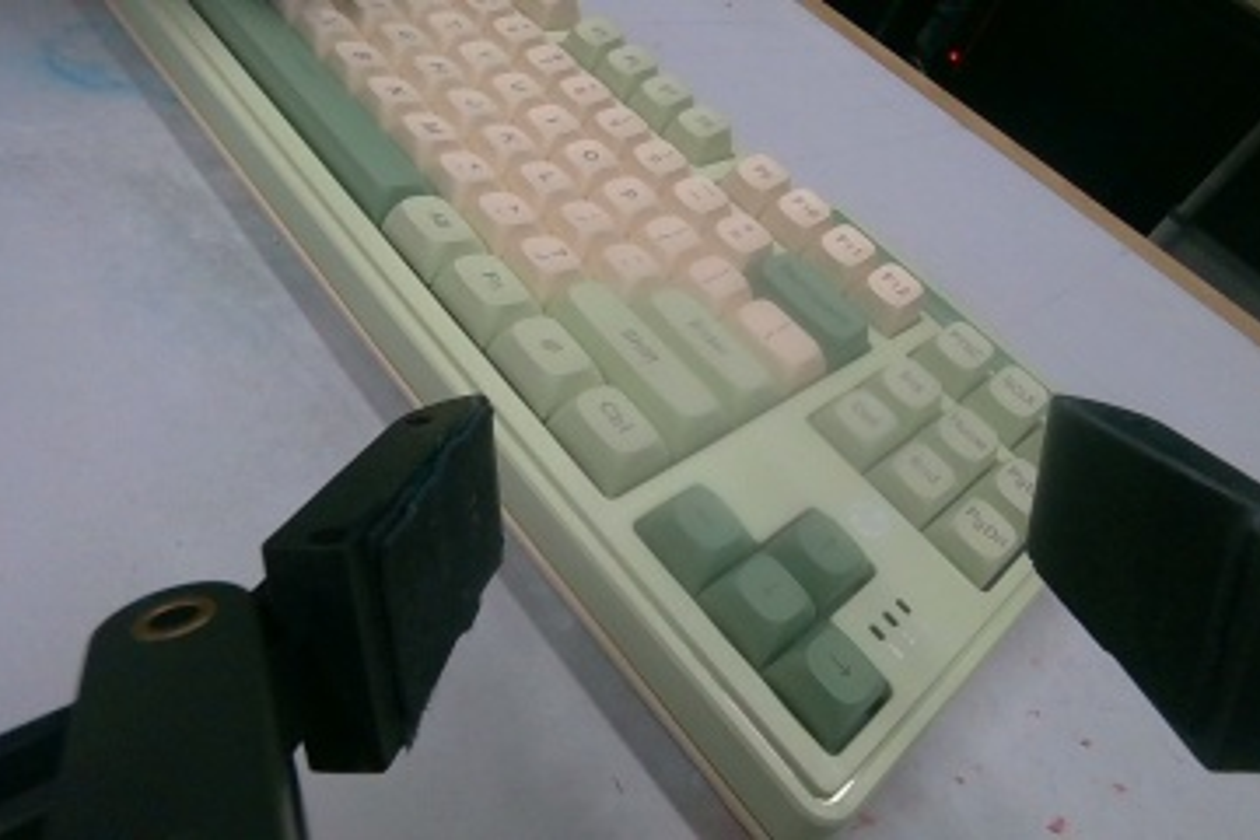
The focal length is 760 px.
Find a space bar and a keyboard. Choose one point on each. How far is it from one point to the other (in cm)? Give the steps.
Space bar: at (358, 152), depth ≈ 19.2 cm
Keyboard: at (586, 264), depth ≈ 19.7 cm
Difference across the image ≈ 6.3 cm
Depth difference = 19.7 - 19.2 = 0.5 cm
Straight-line distance = √(difference across the image² + depth difference²) = √(6.3² + 0.5²) = 6.3 cm
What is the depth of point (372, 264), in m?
0.180
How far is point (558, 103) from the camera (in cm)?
24.1
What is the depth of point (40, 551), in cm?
13.3
